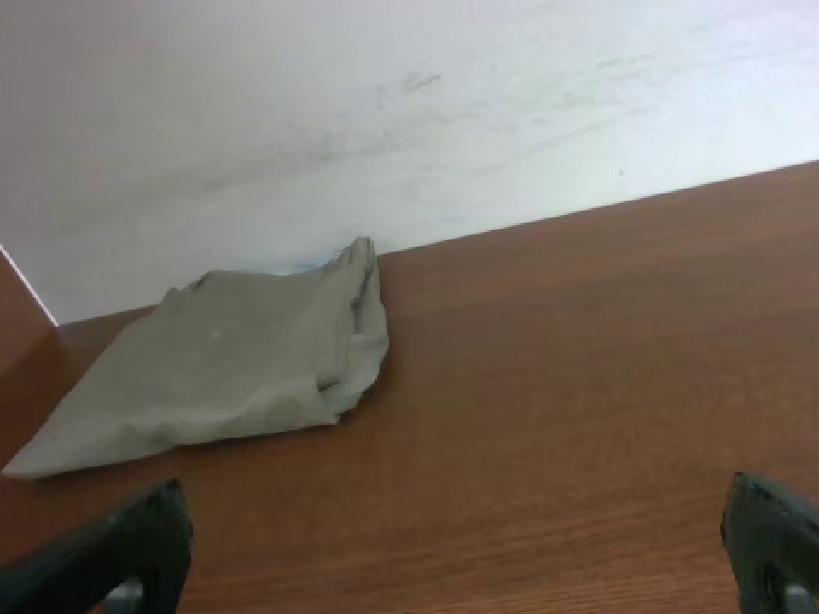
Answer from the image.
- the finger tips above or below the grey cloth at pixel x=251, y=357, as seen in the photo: Below.
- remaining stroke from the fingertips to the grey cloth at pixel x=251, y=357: 33.0 centimeters.
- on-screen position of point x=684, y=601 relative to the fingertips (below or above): Below.
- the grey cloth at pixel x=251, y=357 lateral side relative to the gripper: Left.
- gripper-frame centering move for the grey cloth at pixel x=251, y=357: Left 17.7 centimeters, down 17.1 centimeters.
